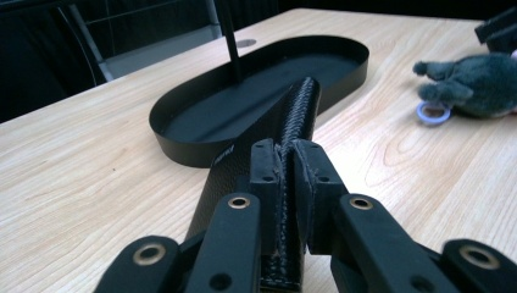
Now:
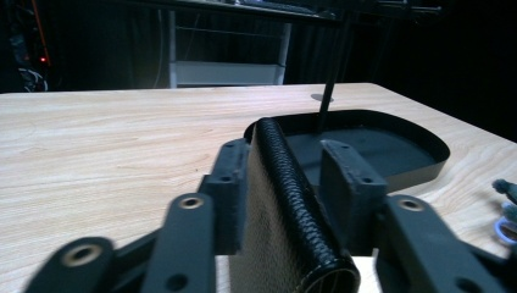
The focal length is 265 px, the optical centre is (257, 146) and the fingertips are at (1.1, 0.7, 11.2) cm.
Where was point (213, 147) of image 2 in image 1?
[131, 138]
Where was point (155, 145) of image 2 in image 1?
[67, 161]
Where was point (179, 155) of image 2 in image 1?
[95, 161]
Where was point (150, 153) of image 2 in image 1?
[62, 170]
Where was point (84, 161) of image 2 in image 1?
out of view
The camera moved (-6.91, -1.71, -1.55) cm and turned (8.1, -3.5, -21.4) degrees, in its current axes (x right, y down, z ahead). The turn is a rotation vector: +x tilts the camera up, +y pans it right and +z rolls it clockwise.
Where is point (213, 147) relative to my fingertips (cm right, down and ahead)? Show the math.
In image 1: (131, 138)
Lens distortion: small
Corrected for the turn = (131, 138) rotated by (-8.1, 3.5, 21.4) degrees = (155, 133)
Shift in x = 155 − 213 = -58 px
Pixels from centre = 155 − 257 = -102 px
Depth = (focal length × move right − pixels from centre × move ahead) ÷ shift = (265 × (-6.91) − (-102) × (-1.55)) ÷ (-58) = (-1831.15 − 158.1) ÷ (-58) = -1989.25 ÷ (-58) = 34.3 cm
Right of the camera = (x − centre x) × depth ÷ focal length = (213 − 257) × 34.3 ÷ 265 = -5.7 cm
Down from the camera = (y − centre y) × depth ÷ focal length = (147 − 146) × 34.3 ÷ 265 = 0.1 cm
Offset = (right, down, depth) − fingertips = (-5.7, 0.1, 34.3) − (1.1, 0.7, 11.2) = (-6.8, -0.6, 23.1) cm
Between the fingers? no
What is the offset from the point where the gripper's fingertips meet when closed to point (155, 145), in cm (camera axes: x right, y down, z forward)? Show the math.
In image 1: (67, 161)
Lens distortion: small
Corrected for the turn = (67, 161) rotated by (-8.1, 3.5, 21.4) degrees = (91, 132)
Shift in x = 91 − 155 = -64 px
Pixels from centre = 91 − 257 = -166 px
Depth = (focal length × move right − pixels from centre × move ahead) ÷ shift = (265 × (-6.91) − (-166) × (-1.55)) ÷ (-64) = (-1831.15 − 257.3) ÷ (-64) = -2088.45 ÷ (-64) = 32.6 cm
Right of the camera ≈ -12.7 cm
Down from the camera ≈ 0.0 cm
Offset = (right, down, depth) − fingertips = (-12.7, 0.0, 32.6) − (1.1, 0.7, 11.2) = (-13.8, -0.7, 21.4) cm
Between the fingers? no
